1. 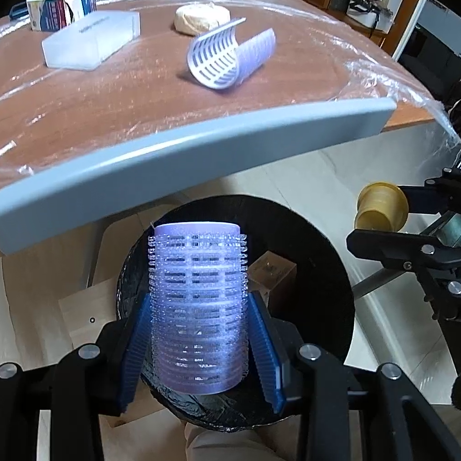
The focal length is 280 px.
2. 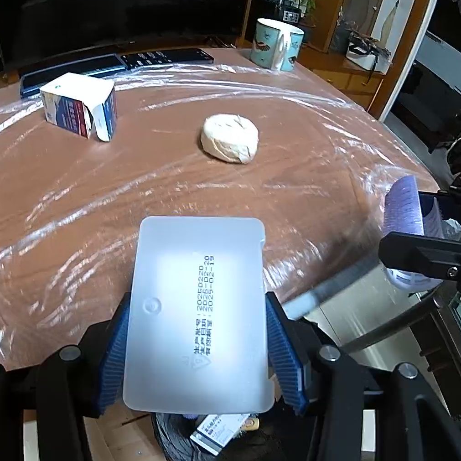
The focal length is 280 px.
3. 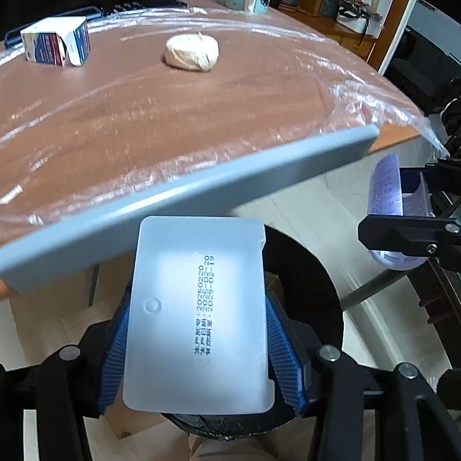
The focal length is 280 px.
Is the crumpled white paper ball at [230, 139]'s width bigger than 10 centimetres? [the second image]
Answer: No.
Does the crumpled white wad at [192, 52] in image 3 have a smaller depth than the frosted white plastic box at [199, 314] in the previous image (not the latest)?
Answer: No.
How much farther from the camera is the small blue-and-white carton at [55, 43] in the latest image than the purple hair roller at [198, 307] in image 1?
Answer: 11.6 centimetres.
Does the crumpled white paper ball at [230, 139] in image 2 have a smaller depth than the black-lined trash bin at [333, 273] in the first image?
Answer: Yes.
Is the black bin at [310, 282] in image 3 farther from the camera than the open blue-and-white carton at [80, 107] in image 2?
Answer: Yes.
